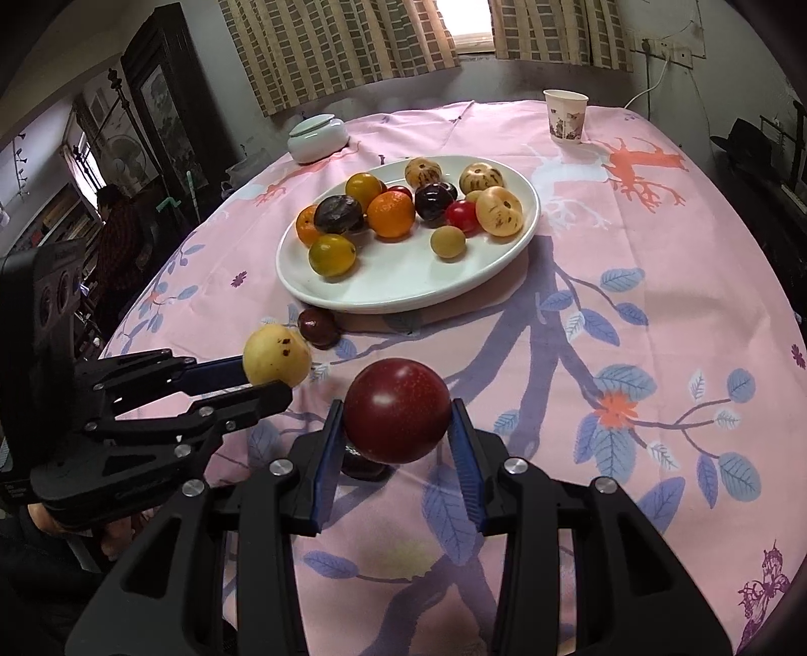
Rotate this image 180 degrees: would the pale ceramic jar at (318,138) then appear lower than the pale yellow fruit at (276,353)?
Yes
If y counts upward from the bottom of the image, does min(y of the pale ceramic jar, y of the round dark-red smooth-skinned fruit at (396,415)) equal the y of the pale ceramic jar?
No
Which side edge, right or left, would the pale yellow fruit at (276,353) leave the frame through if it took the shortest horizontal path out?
Left
